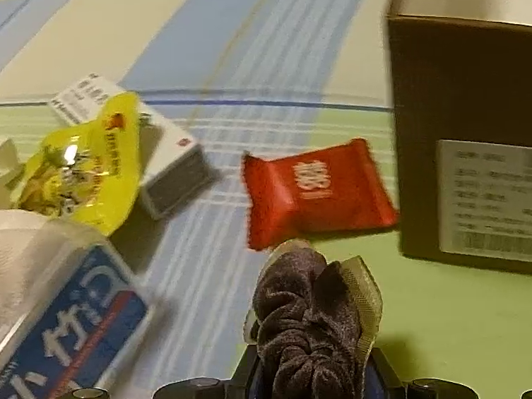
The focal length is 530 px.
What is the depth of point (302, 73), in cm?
31.3
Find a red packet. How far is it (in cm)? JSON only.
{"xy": [333, 189], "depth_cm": 23.0}
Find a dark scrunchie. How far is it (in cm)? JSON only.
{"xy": [309, 332], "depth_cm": 12.7}
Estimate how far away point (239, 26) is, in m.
0.36
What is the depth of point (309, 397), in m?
0.12
